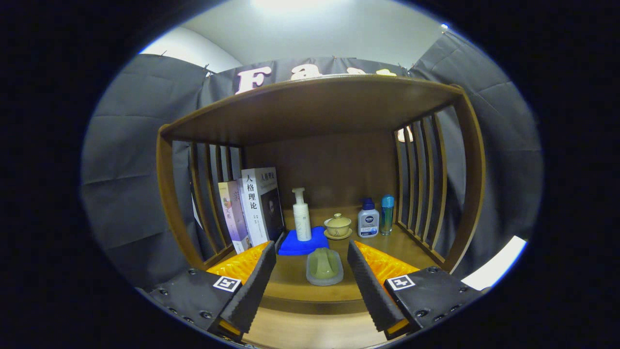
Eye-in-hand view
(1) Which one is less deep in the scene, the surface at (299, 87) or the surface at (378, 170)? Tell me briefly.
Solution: It's the surface at (299, 87).
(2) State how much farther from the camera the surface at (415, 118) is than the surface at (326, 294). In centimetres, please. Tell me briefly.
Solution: It's 7.5cm farther away.
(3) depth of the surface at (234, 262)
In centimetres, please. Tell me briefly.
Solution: 9.4cm.
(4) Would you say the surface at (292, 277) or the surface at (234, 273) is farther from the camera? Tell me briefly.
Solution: The farther one is the surface at (292, 277).
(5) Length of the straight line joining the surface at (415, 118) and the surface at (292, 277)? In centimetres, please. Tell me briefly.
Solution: Straight line: 50.5cm.
